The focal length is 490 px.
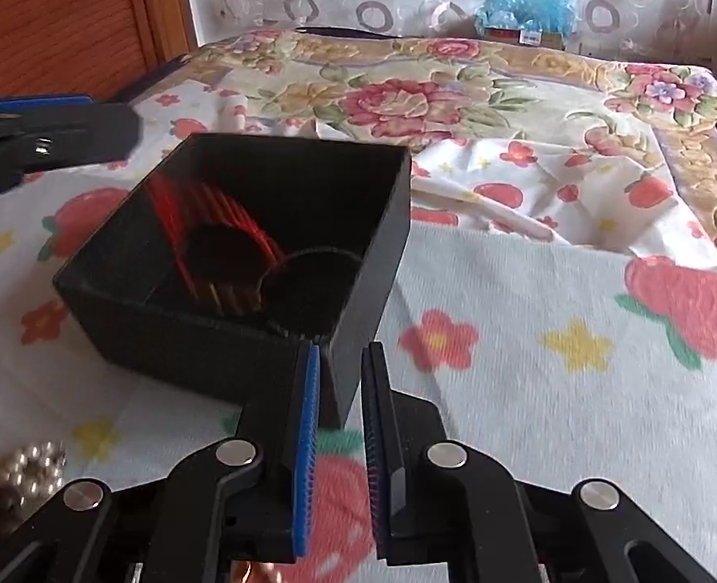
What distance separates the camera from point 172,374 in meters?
0.202

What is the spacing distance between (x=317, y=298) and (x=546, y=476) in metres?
0.129

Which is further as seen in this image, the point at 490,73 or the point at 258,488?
the point at 490,73

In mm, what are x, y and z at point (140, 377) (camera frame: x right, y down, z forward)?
(-103, 43, 217)

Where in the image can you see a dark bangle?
(310, 281)

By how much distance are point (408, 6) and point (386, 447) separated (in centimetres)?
206.8

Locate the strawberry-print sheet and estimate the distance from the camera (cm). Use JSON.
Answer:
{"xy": [583, 418], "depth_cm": 18.7}

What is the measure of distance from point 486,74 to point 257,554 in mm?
1197

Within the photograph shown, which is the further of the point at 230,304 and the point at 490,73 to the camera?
the point at 490,73

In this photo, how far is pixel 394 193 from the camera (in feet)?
0.673

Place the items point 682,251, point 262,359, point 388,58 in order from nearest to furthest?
point 262,359, point 682,251, point 388,58

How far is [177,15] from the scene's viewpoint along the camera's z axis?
1.902 meters

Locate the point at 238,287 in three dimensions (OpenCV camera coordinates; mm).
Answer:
(-61, -2, 245)

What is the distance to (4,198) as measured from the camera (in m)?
0.346

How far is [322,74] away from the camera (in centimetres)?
114.8

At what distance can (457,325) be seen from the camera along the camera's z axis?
22.8cm

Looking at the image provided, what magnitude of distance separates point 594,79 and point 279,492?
1243mm

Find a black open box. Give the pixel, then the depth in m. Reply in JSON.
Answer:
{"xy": [346, 240], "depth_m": 0.261}

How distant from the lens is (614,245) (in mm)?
572

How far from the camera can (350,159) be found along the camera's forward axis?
0.240 metres
